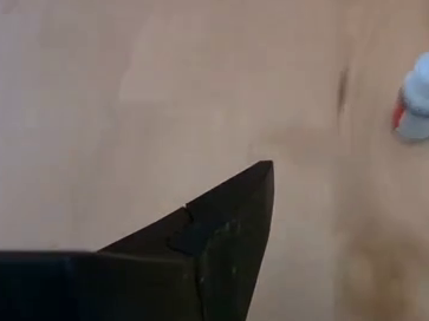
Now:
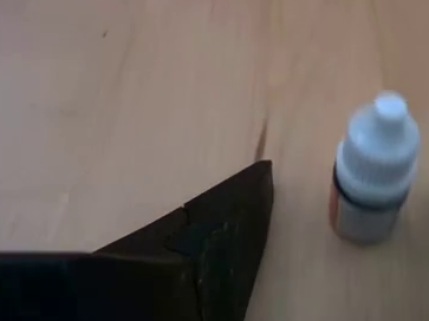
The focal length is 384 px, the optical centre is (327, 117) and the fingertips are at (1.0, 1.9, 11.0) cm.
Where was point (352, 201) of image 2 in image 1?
[411, 110]
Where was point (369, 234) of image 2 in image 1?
[417, 134]
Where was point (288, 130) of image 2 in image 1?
[363, 69]
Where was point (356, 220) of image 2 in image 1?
[411, 123]
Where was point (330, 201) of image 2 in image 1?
[394, 113]
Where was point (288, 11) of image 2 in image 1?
out of view
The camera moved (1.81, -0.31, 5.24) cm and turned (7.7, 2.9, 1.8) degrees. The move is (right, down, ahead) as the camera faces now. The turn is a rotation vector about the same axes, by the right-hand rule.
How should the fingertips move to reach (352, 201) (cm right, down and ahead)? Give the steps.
Match in image 1: (411, 110)
Lens distortion: small
Corrected for the turn = (411, 110) rotated by (-7.7, -2.9, -1.8) degrees = (392, 159)
Parallax in y = 159 - 201 = -42 px
Pixels from centre = 159 - 117 = 42 px
Depth = (focal length * move down - pixels from centre * move ahead) / parallax = (384 * (-0.31) - 42 * 5.24) / (-42) = (-119.04 - 220.08) / (-42) = -339.12 / (-42) = 8.1 cm
Right of the camera = (x - centre x) * depth / focal length = (352 - 327) * 8.1 / 384 = 0.5 cm
Down from the camera = (y - centre y) * depth / focal length = (201 - 117) * 8.1 / 384 = 1.8 cm
Offset = (right, down, depth) - fingertips = (0.5, 1.8, 8.1) - (1.0, 1.9, 11.0) = (-0.5, -0.1, -2.9) cm
If I closed now, would that point be between the fingertips? maybe
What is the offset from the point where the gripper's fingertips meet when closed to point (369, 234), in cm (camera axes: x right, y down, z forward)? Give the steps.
Match in image 1: (417, 134)
Lens distortion: small
Corrected for the turn = (417, 134) rotated by (-7.7, -2.9, -1.8) degrees = (399, 183)
Parallax in y = 183 - 234 = -51 px
Pixels from centre = 183 - 117 = 66 px
Depth = (focal length * move down - pixels from centre * move ahead) / parallax = (384 * (-0.31) - 66 * 5.24) / (-51) = (-119.04 - 345.84) / (-51) = -464.88 / (-51) = 9.1 cm
Right of the camera = (x - centre x) * depth / focal length = (369 - 327) * 9.1 / 384 = 1.0 cm
Down from the camera = (y - centre y) * depth / focal length = (234 - 117) * 9.1 / 384 = 2.8 cm
Offset = (right, down, depth) - fingertips = (1.0, 2.8, 9.1) - (1.0, 1.9, 11.0) = (0.0, 0.9, -1.9) cm
If I closed now, would that point be between the fingertips? yes
